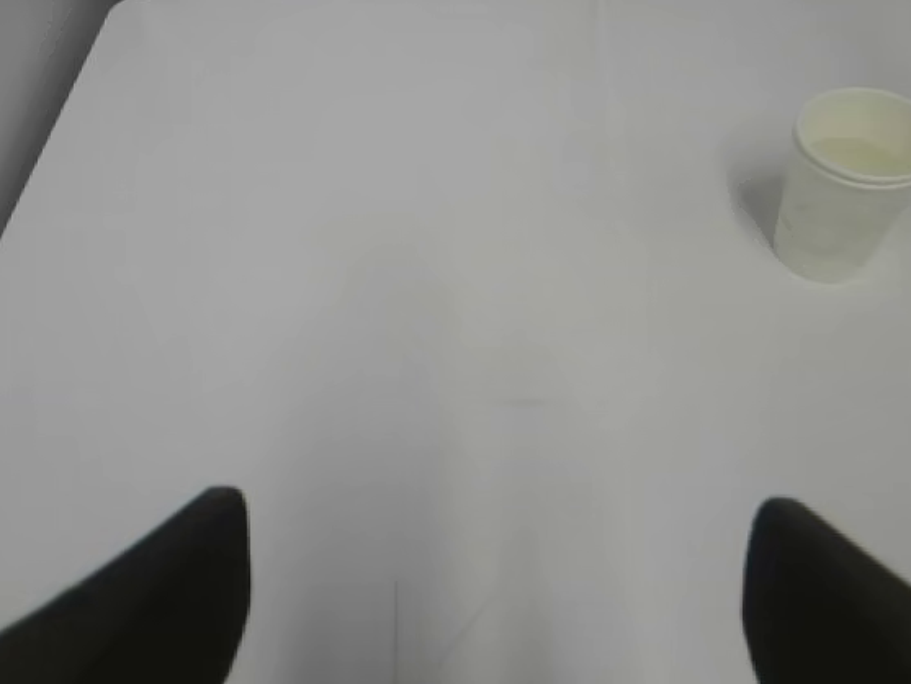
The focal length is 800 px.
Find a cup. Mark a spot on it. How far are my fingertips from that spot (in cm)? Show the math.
Where the fingertips would meet: pixel (506, 530), depth ≈ 12.0 cm
Cup: pixel (870, 144), depth ≈ 43.0 cm
Forward = object depth - fingertip depth = 43.0 - 12.0 = 31.0 cm
Right of the fingertips ≈ 19.9 cm
Down from the fingertips ≈ -12.4 cm
Straight-line distance = √(forward² + right² + down²) = √(31.0² + 19.9² + (-12.4)²) = 38.9 cm
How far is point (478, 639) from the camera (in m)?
0.33
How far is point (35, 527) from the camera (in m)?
0.37
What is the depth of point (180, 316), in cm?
44.7
